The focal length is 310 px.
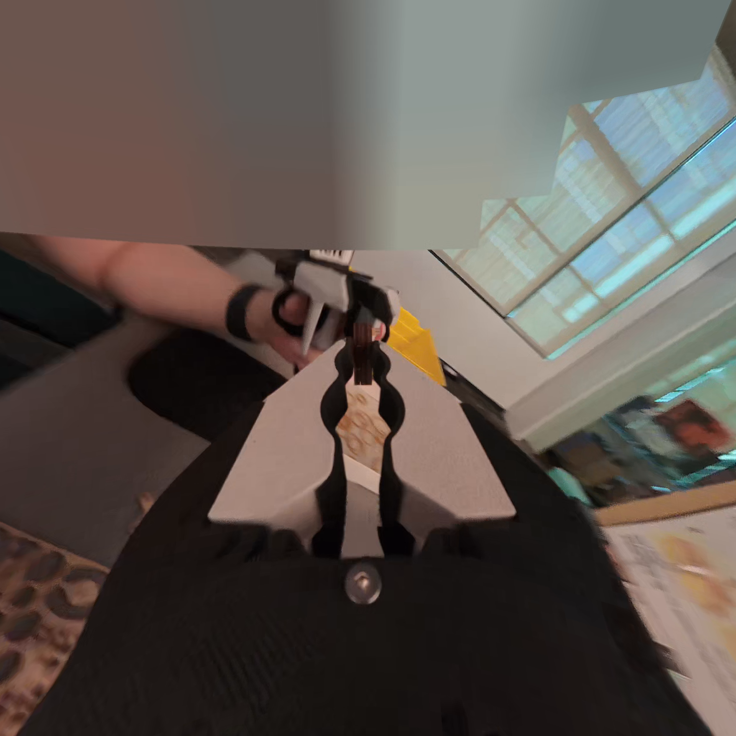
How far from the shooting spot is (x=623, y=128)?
2.297m

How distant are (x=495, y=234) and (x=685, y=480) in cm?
333.3

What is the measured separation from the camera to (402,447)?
0.261 ft

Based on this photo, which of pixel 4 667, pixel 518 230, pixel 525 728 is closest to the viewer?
pixel 525 728

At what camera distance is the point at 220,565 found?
56 mm

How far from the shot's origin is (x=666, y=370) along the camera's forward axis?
2842mm

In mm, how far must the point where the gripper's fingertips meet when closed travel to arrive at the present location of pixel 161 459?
228

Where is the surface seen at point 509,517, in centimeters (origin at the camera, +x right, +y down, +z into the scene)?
(2.9, 3.1, 6.4)

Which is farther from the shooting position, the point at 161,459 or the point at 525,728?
the point at 161,459

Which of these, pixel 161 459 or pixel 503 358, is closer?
pixel 161 459

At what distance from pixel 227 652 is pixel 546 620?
46mm

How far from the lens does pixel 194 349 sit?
0.344 metres

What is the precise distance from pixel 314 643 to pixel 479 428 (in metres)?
0.061

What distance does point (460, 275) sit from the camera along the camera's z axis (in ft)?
9.529

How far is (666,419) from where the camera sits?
124.44 inches

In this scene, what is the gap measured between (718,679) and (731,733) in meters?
0.034

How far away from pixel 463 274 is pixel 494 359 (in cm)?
98.7

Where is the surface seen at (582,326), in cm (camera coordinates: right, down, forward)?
(217.1, -42.5, 312.5)

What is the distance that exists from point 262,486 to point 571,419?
3.877m

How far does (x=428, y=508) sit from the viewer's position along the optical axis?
66mm

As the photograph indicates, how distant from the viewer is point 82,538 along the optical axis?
0.203 m

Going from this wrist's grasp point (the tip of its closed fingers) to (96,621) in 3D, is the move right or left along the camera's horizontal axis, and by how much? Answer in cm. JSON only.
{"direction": "left", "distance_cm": 4.2}

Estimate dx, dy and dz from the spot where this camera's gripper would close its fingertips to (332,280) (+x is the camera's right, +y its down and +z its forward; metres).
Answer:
(-0.017, -0.034, 0.013)

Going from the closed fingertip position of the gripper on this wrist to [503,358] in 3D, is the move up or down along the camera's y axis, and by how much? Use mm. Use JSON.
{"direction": "up", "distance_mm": 83}

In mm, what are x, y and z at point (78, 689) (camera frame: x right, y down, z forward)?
(-40, 44, 43)

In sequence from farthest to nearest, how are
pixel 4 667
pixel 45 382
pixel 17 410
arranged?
pixel 45 382, pixel 17 410, pixel 4 667

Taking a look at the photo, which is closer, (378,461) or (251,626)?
(251,626)
